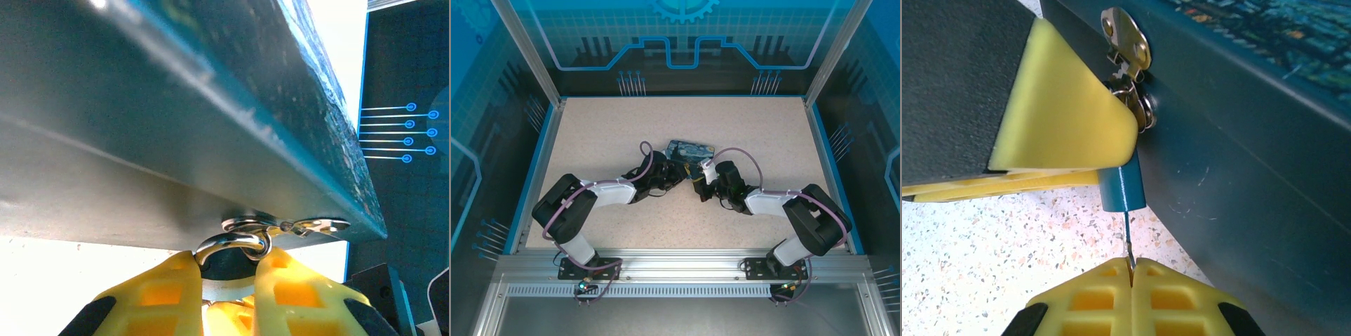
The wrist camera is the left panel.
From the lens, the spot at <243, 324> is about 113 millimetres away.
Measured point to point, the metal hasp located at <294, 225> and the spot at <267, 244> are 10 millimetres apart.
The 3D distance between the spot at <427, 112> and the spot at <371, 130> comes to 108 millimetres.
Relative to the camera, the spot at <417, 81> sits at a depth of 572 millimetres.
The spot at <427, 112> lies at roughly 557 millimetres from the camera.
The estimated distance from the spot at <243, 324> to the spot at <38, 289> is 88 millimetres.
